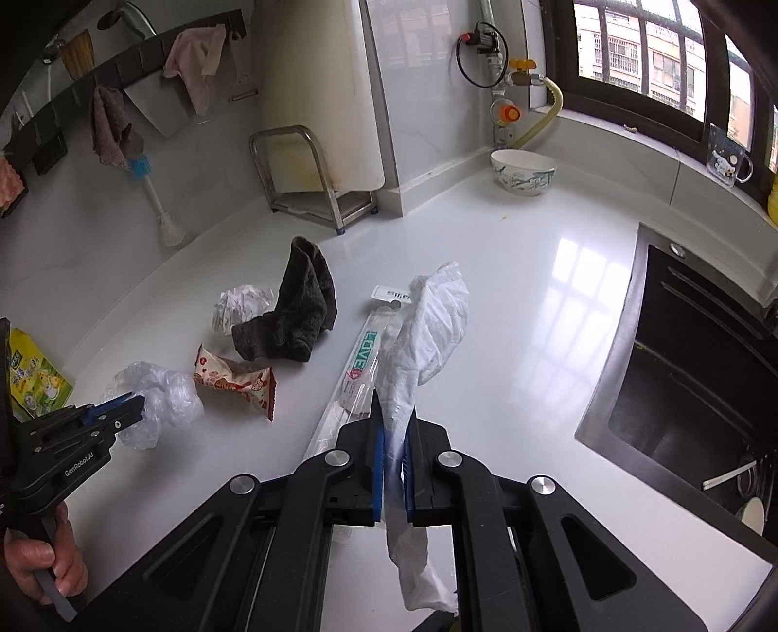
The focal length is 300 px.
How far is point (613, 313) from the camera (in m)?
0.26
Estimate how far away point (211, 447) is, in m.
0.22
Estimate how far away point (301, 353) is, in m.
0.26
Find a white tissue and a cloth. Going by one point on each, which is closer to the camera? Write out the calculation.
White tissue: at (433, 327), depth ≈ 11.8 cm
Cloth: at (287, 332), depth ≈ 25.4 cm
Comparison: 11.8 < 25.4
Closer: white tissue
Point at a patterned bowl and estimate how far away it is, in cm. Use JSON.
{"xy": [522, 172], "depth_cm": 38.3}
